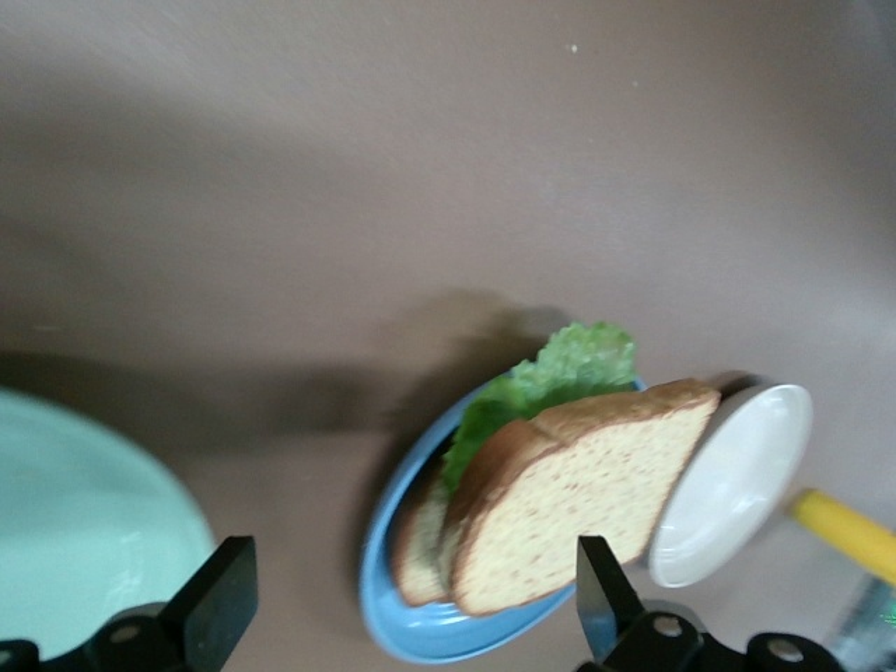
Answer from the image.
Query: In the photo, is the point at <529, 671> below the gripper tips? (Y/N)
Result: Y
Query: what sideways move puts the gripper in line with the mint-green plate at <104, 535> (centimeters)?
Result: left: 11.5 cm
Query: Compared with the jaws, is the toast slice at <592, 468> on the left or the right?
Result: right
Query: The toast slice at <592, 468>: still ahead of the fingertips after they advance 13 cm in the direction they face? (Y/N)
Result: N
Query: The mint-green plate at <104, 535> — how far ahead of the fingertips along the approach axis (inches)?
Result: roughly 1.1 in
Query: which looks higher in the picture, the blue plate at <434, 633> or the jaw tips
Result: the jaw tips
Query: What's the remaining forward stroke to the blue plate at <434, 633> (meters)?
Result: roughly 0.146 m
